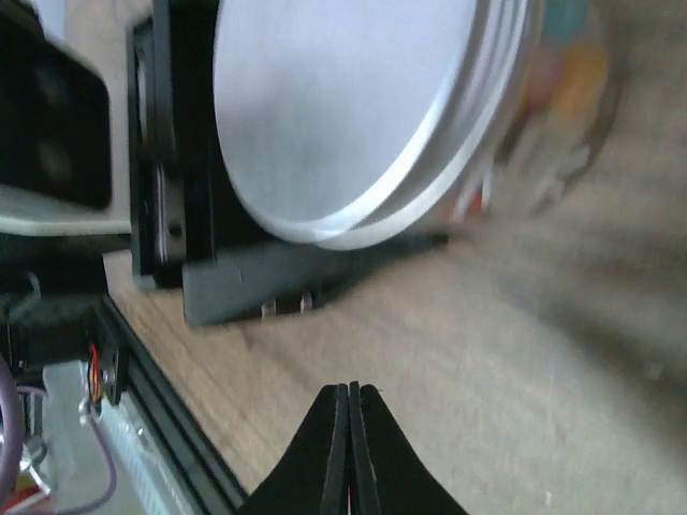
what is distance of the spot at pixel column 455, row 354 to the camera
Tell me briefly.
It's 140mm away.
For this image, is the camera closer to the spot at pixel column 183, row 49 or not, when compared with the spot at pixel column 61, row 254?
Yes
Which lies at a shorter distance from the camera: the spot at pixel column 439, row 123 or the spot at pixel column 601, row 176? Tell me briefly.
The spot at pixel column 439, row 123 is in front.
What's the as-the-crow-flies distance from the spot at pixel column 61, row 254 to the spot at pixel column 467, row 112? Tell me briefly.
223mm
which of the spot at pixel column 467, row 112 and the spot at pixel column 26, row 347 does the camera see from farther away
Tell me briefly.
The spot at pixel column 26, row 347 is farther.
